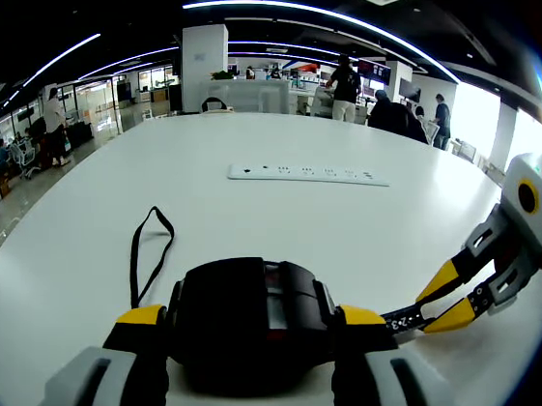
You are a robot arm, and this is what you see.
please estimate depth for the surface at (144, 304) 0.13m
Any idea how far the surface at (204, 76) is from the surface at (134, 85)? 2.39m
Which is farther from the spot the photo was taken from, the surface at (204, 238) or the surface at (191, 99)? the surface at (191, 99)
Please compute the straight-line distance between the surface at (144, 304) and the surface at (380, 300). 0.21m
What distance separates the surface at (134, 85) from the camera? 4.33m
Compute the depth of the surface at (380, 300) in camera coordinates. 0.15m
